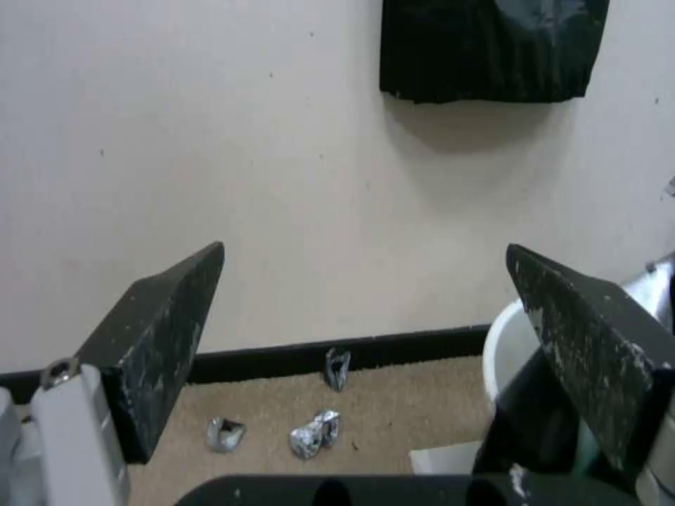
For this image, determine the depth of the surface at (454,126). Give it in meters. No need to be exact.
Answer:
About 0.55 meters.
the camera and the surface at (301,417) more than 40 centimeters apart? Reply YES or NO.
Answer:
YES.
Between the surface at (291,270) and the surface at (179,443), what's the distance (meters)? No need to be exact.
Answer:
About 0.29 meters.
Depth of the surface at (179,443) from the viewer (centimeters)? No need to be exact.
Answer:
About 59 centimeters.
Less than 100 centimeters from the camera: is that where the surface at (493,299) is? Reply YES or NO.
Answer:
YES.
